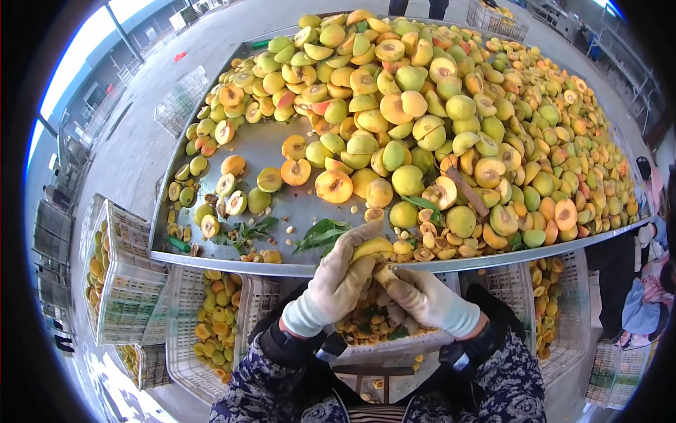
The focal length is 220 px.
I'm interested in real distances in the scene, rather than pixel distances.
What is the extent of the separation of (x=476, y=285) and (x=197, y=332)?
1.038m

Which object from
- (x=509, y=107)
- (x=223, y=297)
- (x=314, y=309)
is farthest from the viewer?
(x=223, y=297)

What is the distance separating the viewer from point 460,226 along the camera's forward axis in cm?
36.3

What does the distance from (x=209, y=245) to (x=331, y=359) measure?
0.391m

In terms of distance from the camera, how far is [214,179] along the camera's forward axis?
504 mm

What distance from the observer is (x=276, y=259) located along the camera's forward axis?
40.5cm

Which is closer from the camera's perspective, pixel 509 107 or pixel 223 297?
pixel 509 107

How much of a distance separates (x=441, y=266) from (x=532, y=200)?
29.5 centimetres

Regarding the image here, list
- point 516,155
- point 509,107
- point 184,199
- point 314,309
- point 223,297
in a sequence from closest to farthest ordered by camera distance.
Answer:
point 314,309 < point 516,155 < point 509,107 < point 184,199 < point 223,297

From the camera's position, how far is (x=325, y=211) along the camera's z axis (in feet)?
1.447

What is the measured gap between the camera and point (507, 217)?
35.6 centimetres

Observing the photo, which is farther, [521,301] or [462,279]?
[462,279]

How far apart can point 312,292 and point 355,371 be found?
634mm

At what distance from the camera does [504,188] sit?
0.366m

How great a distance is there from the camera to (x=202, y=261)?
1.259 feet

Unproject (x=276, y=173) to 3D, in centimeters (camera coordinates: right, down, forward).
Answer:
(-17.1, -8.9, 44.5)

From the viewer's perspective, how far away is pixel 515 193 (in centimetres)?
38.3

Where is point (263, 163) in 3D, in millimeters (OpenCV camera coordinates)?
(-234, -127, 506)

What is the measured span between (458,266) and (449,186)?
15.0cm

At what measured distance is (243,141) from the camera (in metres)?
0.545

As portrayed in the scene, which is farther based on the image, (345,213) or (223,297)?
(223,297)

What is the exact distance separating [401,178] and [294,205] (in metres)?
0.230

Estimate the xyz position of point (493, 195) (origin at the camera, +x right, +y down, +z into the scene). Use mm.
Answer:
(279, -38, 371)
